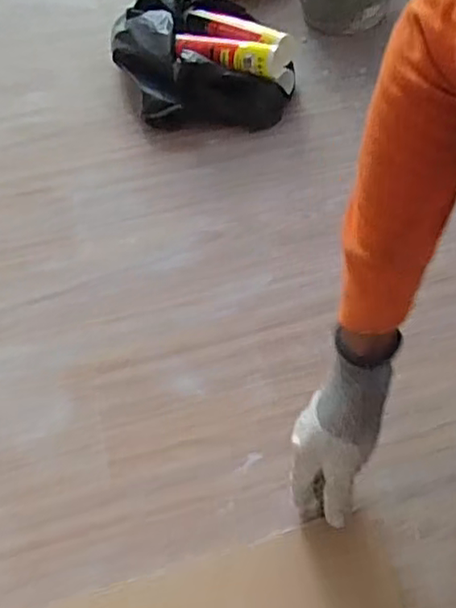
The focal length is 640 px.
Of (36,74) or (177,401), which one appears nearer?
(177,401)

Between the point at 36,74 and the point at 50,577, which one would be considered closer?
the point at 50,577

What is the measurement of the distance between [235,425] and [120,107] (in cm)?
54.9

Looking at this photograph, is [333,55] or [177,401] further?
[333,55]

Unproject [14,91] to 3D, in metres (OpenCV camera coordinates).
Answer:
(-0.362, -0.362, 1.092)

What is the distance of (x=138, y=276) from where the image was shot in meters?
0.86

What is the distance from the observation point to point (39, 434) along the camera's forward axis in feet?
2.46

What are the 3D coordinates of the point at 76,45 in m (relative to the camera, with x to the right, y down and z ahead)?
(-0.274, -0.467, 1.146)

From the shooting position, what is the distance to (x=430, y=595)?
0.62 metres

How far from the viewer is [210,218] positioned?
0.89 m

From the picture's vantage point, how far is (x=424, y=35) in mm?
406

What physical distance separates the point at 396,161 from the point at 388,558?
0.40 metres

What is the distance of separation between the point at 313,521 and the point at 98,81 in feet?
2.63

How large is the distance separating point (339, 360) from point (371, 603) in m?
0.26

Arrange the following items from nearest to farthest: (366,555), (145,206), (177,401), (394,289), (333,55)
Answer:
(394,289), (366,555), (177,401), (145,206), (333,55)

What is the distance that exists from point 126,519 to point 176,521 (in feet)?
0.17

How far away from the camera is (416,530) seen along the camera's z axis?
0.65 metres

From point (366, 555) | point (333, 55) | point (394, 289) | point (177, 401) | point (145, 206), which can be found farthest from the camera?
point (333, 55)

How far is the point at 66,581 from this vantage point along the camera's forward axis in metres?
0.66

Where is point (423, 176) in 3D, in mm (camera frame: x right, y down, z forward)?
(142, -93, 453)

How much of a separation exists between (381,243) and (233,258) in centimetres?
38.5

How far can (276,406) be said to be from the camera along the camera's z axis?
2.427 ft

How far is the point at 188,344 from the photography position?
791 millimetres
